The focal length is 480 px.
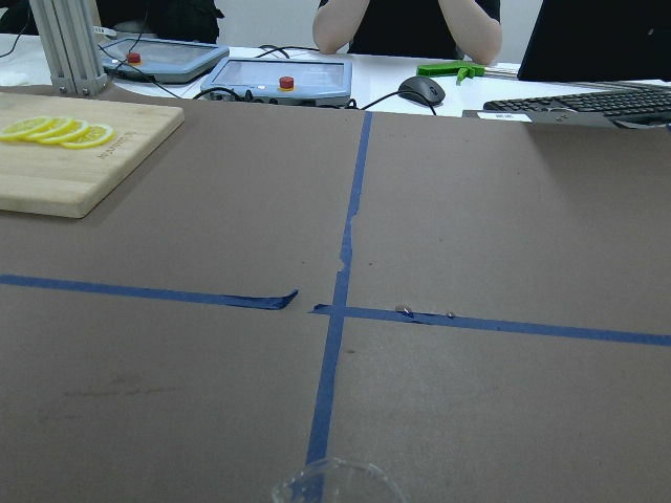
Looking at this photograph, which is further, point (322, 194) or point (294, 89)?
point (294, 89)

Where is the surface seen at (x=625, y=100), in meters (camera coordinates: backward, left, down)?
(-0.984, -0.588, -0.305)

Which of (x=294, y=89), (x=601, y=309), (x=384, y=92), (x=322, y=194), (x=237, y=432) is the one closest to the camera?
(x=237, y=432)

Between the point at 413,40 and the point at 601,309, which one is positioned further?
the point at 413,40

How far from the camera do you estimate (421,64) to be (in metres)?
1.217

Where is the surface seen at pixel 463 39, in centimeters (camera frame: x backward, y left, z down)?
(-117.8, -30.9, -51.2)

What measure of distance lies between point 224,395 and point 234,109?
18.38 inches

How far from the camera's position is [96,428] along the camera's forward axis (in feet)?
0.875

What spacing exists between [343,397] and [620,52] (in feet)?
2.192

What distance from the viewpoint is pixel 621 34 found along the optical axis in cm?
66.4

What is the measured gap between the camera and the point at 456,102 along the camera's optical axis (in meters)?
0.999

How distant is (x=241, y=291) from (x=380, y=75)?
89.6cm

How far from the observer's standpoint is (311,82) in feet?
3.245

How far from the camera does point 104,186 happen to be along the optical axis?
1.497 ft

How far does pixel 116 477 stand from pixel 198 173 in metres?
0.330

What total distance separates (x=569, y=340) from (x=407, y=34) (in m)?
1.124

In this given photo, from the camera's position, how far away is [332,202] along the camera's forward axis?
471 mm

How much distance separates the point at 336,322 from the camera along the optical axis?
1.114ft

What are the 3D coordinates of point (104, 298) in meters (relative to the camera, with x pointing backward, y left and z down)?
(-0.351, 0.168, 0.035)

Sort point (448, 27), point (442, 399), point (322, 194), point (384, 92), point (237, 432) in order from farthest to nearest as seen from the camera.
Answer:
point (448, 27) → point (384, 92) → point (322, 194) → point (442, 399) → point (237, 432)

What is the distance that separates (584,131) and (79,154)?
0.609 meters

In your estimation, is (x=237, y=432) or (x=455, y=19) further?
(x=455, y=19)

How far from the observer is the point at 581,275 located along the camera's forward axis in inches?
15.49
